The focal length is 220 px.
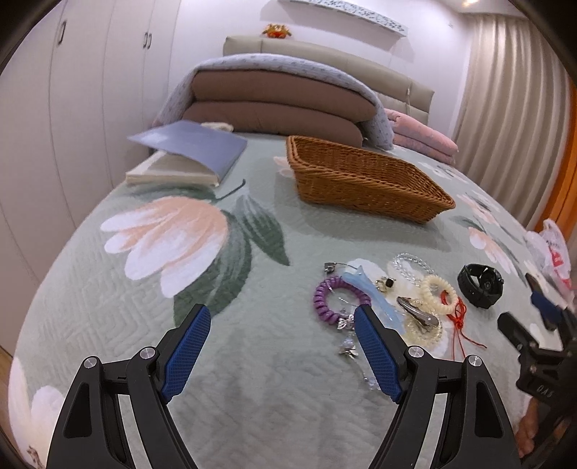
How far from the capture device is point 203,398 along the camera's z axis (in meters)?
0.11

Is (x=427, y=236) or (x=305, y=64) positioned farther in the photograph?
(x=305, y=64)

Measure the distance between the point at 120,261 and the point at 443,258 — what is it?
1.379 feet

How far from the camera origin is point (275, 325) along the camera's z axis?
0.547 feet

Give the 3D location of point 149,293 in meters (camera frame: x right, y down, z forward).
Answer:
(-0.116, 0.040, 0.165)

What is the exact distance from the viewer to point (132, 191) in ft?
0.97

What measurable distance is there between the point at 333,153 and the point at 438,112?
7.727 ft

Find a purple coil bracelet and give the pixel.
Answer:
[337, 301]

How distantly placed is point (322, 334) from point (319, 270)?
2.81 inches

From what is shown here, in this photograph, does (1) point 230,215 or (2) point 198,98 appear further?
(2) point 198,98

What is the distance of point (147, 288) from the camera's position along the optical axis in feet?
0.55

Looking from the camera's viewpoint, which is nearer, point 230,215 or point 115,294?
point 115,294

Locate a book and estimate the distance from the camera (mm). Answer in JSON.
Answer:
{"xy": [191, 155], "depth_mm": 311}

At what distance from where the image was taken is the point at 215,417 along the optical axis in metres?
0.10

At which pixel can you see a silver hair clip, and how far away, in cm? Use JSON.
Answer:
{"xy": [418, 315], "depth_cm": 17.5}

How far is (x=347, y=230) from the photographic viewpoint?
285mm

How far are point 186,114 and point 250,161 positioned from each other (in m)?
0.38

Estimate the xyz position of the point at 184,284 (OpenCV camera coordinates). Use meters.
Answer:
(-0.088, 0.033, 0.181)

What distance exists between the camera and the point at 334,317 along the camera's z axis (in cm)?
16.8

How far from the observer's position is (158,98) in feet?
4.43
